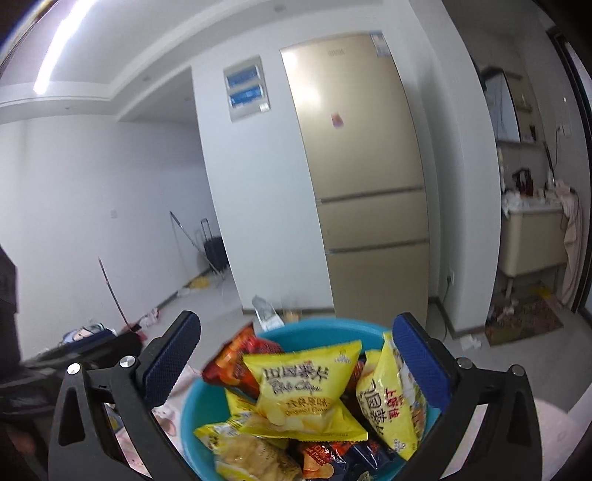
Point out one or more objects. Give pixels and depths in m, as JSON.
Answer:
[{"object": "basin", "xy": [192, 414], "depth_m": 0.222}, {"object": "yellow chip bag", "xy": [301, 387], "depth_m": 0.198}]

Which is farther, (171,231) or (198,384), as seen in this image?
(171,231)

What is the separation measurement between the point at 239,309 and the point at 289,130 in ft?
5.588

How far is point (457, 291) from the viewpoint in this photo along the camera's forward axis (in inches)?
43.98

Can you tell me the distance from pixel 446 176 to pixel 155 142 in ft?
10.690

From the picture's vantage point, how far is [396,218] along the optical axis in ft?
3.168

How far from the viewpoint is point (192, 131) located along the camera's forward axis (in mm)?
3076

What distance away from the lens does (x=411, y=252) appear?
39.01 inches

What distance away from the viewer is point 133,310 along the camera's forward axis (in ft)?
6.720

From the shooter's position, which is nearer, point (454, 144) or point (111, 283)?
point (454, 144)

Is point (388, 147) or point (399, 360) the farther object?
point (388, 147)

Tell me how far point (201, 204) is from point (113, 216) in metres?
1.566

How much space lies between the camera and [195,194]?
3201 millimetres

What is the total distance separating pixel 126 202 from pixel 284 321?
2192mm

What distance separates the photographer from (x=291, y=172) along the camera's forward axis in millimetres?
1547

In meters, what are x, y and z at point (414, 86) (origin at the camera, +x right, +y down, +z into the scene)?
(0.815, -1.095, 1.103)

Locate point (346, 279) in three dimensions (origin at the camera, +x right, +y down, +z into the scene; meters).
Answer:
(0.262, 0.167, 1.134)

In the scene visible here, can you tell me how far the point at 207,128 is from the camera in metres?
1.585
